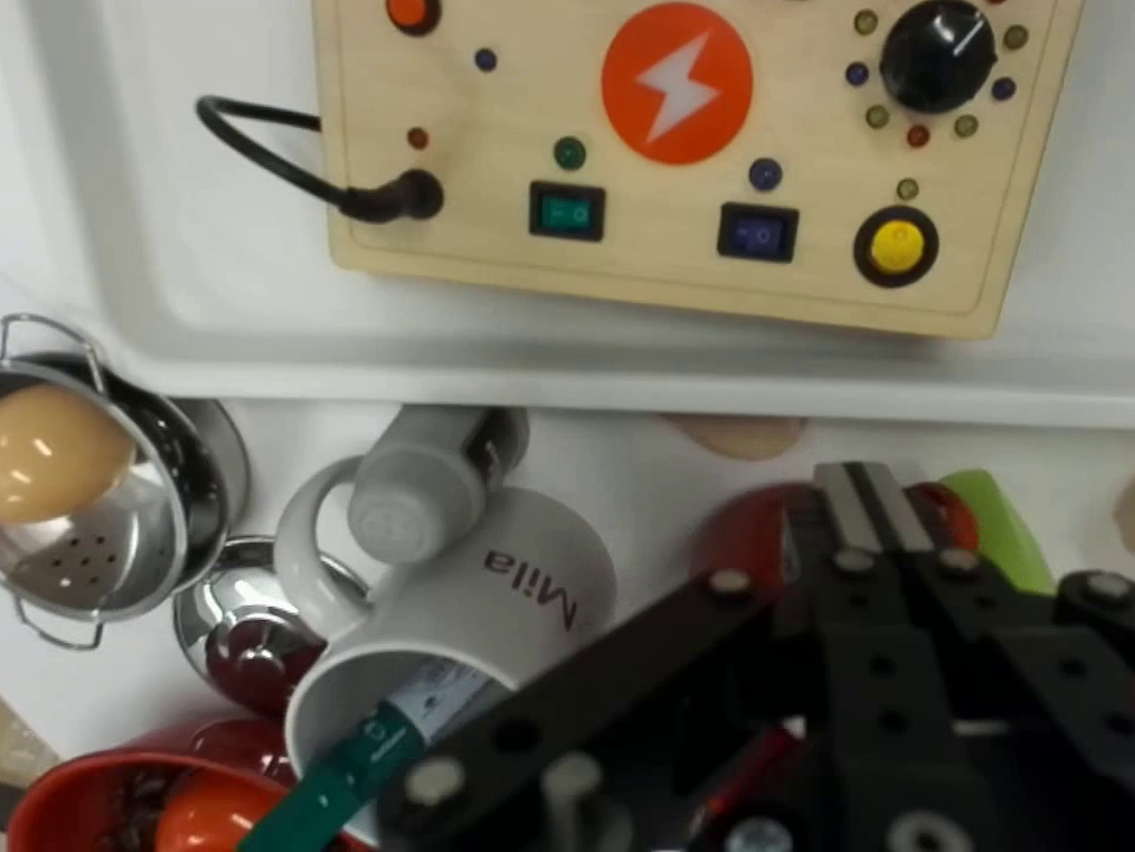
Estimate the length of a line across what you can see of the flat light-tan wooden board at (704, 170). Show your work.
Real size ≈ 18.9 cm
Edges: (267, 170), (1038, 170)
Apparent size = 1038 − 267 = 771 px
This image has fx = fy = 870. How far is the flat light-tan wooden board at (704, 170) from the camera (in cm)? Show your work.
Depth = focal length × real size ÷ apparent size = 870 × 18.9 ÷ 771 = 21.3 cm
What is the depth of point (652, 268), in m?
0.246
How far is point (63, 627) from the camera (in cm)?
36.2
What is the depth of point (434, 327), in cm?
28.5
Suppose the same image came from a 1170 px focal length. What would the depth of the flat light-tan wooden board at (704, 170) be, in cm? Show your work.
Depth = focal length × real size ÷ apparent size = 1170 × 18.9 ÷ 771 = 28.7 cm
